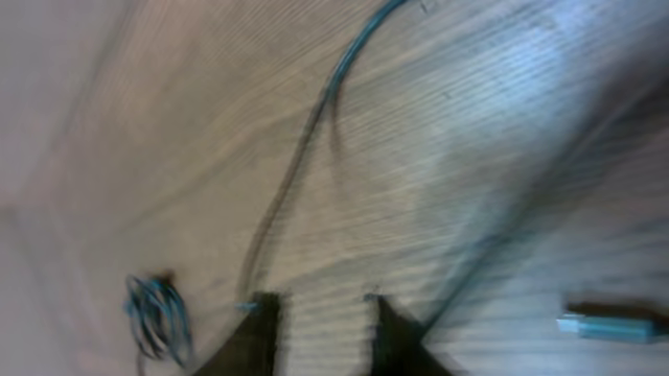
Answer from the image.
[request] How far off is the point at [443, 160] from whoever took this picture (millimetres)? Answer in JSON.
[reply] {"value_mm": 161}
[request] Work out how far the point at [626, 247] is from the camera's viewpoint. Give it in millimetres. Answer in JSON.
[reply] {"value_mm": 127}
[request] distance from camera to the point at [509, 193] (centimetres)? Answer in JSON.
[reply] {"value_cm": 14.7}
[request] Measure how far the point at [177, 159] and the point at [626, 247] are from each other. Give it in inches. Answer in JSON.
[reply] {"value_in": 12.4}
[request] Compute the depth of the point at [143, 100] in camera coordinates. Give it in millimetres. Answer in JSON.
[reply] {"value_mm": 319}
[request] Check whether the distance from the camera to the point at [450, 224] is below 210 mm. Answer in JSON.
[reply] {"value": true}
